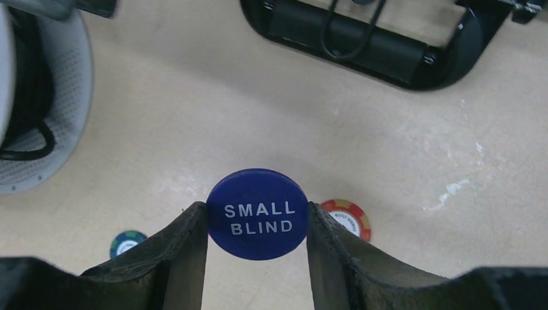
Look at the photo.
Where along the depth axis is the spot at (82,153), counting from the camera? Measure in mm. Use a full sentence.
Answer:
The camera is separated from the spot at (82,153) by 259 millimetres.
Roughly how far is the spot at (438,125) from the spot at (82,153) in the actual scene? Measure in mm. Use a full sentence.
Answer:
In the real scene, the spot at (438,125) and the spot at (82,153) are separated by 255 millimetres, point to point.
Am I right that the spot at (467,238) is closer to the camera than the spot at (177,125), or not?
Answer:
Yes.
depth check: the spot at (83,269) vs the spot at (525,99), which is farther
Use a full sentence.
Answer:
Of the spot at (83,269) and the spot at (525,99), the one farther from the camera is the spot at (83,269).
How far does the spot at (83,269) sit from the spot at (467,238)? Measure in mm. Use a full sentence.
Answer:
The direct distance between the spot at (467,238) and the spot at (83,269) works out to 282 millimetres.
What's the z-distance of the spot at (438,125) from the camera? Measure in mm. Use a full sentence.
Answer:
The distance from the camera to the spot at (438,125) is 202 millimetres.
